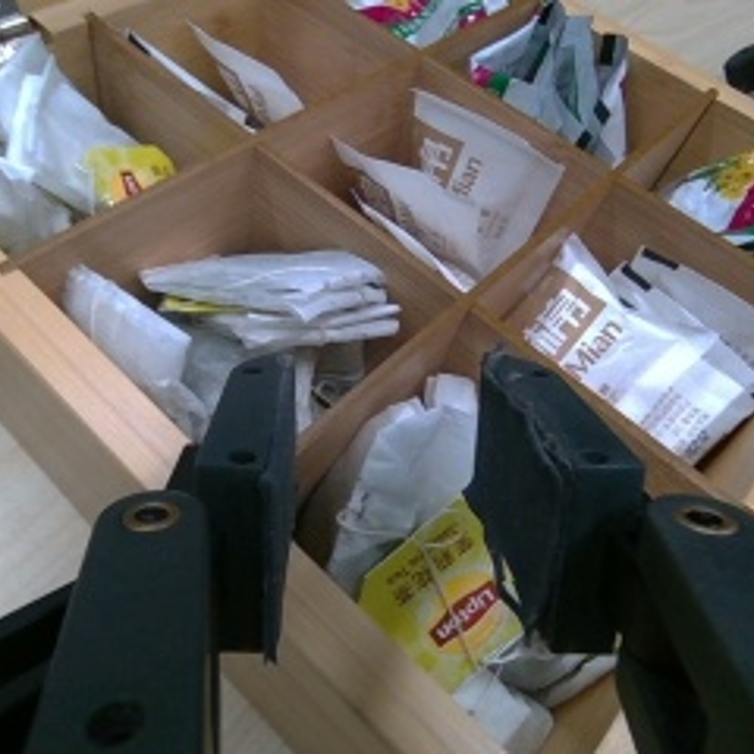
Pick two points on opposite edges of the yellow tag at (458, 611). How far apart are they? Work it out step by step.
Actual span ≈ 2.6 cm
Endpoints: (405, 544), (493, 655)
Apparent span = √((493 - 405)² + (655 - 544)²) = 142 px
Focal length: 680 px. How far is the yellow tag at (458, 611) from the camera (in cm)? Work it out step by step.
Depth = focal length · actual span / apparent span = 680 · 2.6 / 142 = 12.5 cm
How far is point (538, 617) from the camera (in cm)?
7.9
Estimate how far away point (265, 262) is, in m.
0.157
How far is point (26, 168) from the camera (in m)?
0.156
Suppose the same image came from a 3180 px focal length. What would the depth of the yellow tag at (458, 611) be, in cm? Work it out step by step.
Depth = focal length · actual span / apparent span = 3180 · 2.6 / 142 = 58.2 cm
